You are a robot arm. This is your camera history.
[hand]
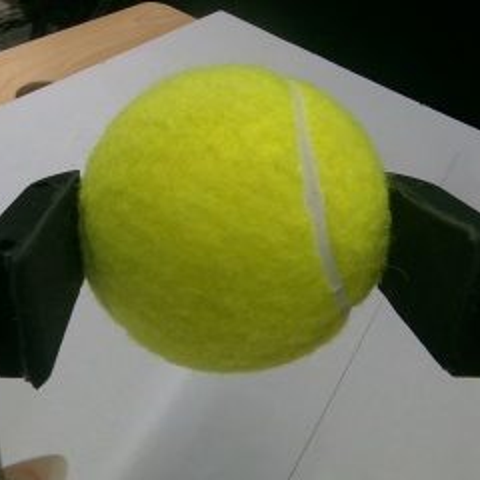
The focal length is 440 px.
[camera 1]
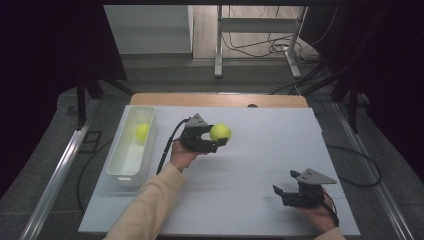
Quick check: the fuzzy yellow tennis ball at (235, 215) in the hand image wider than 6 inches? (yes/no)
no
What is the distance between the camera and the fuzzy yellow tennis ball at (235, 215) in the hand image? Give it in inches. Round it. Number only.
3
